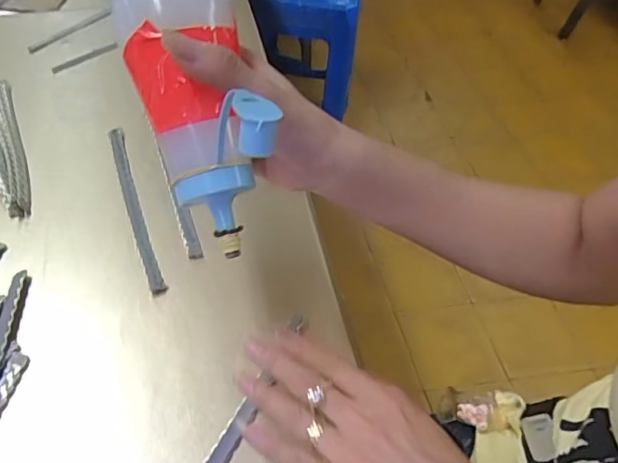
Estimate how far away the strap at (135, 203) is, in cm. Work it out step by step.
Opposite edges: (111, 129), (159, 295)
Actual size ≈ 15.0 cm
Size in the image = √((159 - 111)² + (295 - 129)²) = 173 px
Focal length ≈ 510 px
Distance = focal length × actual size / size in the image = 510 × 15.0 / 173 = 44.2 cm
